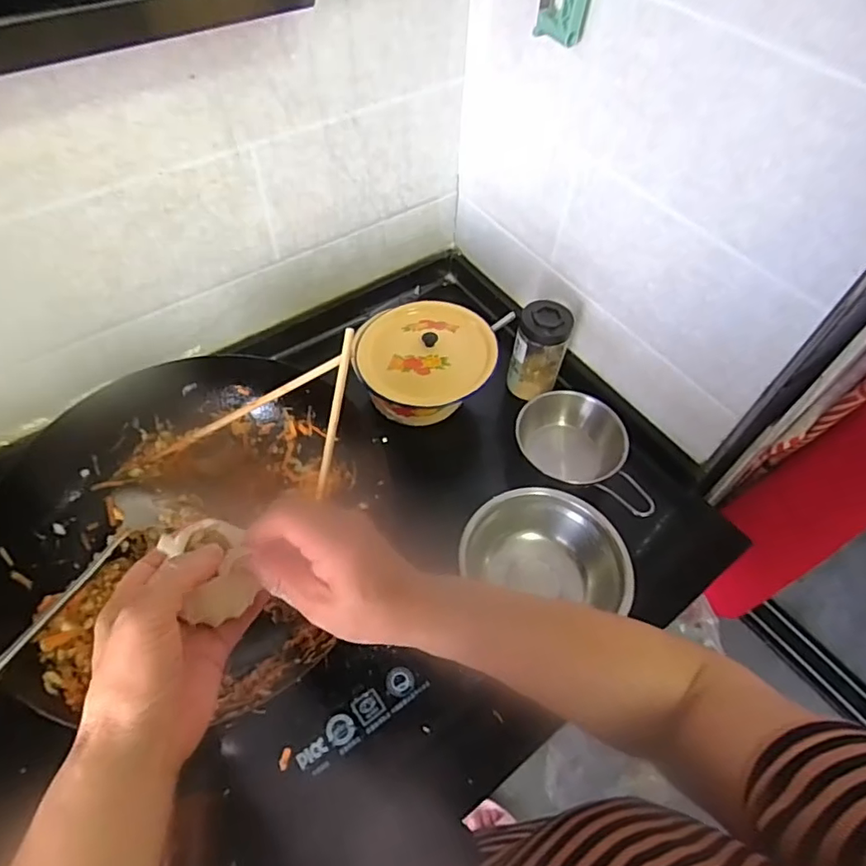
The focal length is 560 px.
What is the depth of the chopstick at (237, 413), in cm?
52.9
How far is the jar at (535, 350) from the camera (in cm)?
70.3
